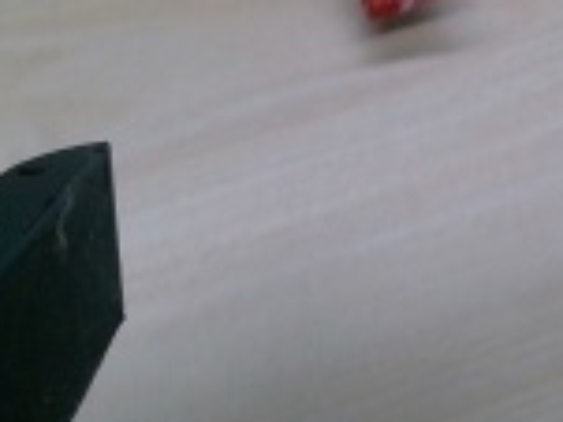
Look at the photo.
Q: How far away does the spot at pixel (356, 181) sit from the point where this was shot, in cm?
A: about 17.6 centimeters
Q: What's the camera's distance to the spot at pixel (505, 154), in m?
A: about 0.176 meters
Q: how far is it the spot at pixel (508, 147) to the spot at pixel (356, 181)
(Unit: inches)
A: about 1.4 inches
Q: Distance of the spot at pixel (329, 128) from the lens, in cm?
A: about 18.3 centimeters
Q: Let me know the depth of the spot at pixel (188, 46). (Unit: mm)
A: about 197 millimeters
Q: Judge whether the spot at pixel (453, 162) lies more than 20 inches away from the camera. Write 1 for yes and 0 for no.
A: 0
